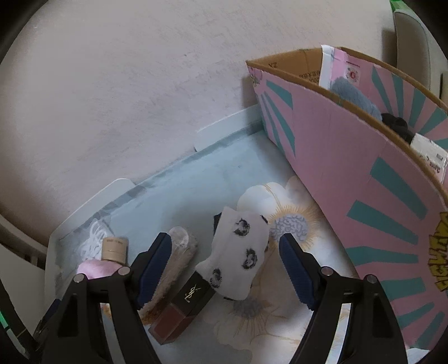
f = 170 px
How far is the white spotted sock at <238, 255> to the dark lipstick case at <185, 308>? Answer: 6.3 centimeters.
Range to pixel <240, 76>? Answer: 15.7 centimeters.
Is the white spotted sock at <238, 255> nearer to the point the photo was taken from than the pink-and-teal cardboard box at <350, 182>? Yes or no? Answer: No.
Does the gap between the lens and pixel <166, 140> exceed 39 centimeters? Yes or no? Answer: No.
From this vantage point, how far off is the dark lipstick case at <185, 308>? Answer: 10.7 centimeters.
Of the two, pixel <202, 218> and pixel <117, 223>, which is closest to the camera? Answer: Pixel <202, 218>.
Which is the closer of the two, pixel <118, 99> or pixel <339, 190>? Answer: Pixel <339, 190>.
